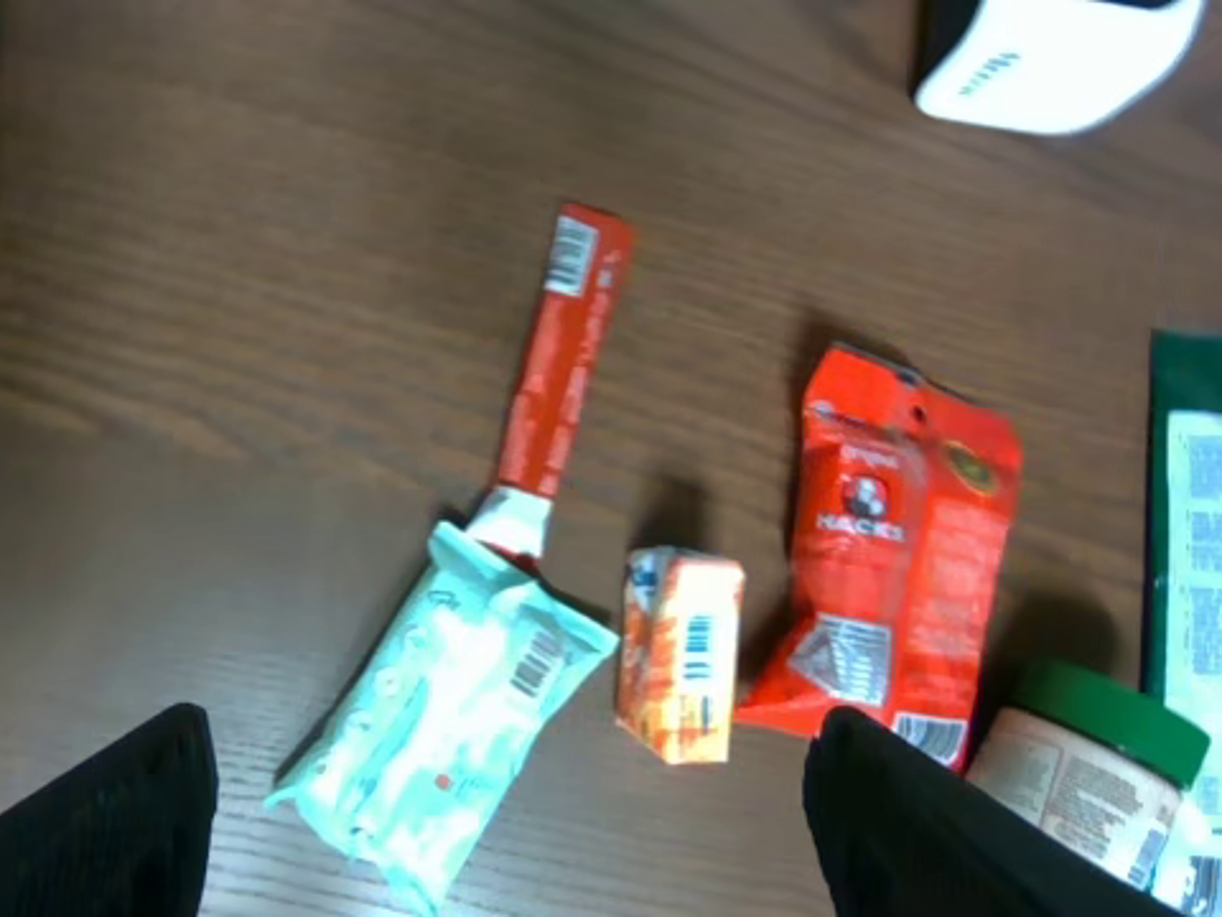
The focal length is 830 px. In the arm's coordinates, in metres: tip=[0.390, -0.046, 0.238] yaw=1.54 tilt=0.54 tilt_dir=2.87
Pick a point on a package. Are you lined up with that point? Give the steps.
Package: at (910, 457)
Spot straight below the gripper: (414, 581)
Offset right in the picture ≈ 0.194 m
Offset up in the picture ≈ 0.052 m
Picture right, in the arm's axes = (cos(yaw), sin(yaw)) = (cos(1.54), sin(1.54)) = (0.031, 1.000)
Picture up, in the arm's axes = (-sin(yaw), cos(yaw)) = (-1.000, 0.031)
Move = offset right × picture right + offset up × picture up = 0.194 × (0.031, 1.000) + 0.052 × (-1.000, 0.031) = (-0.046, 0.196) m
Goal = tip + move = (0.390, -0.046) + (-0.046, 0.196) = (0.344, 0.150) m
Distance to move = √((-0.046)² + 0.196²) = 0.201 m
Lined up (within 0.02 m)? 0.201 ≥ 0.02, so no
